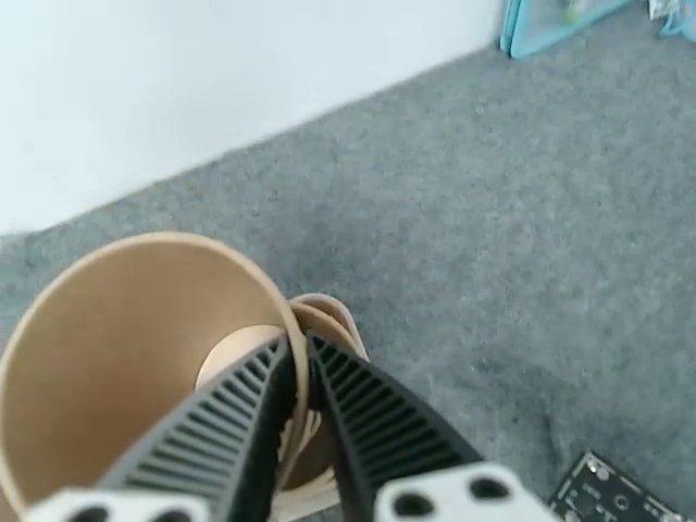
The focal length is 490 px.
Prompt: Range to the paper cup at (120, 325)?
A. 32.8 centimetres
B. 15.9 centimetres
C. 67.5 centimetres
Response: B. 15.9 centimetres

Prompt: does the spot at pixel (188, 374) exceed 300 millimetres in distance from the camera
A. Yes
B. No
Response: B. No

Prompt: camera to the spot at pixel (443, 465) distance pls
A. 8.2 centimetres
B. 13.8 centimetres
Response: A. 8.2 centimetres

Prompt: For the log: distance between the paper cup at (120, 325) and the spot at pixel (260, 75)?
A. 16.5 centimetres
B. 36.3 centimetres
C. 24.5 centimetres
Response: B. 36.3 centimetres

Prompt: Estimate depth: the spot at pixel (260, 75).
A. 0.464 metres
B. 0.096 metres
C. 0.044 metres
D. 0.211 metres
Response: A. 0.464 metres

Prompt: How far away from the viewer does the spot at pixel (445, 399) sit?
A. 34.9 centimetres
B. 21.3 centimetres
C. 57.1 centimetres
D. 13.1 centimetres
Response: A. 34.9 centimetres

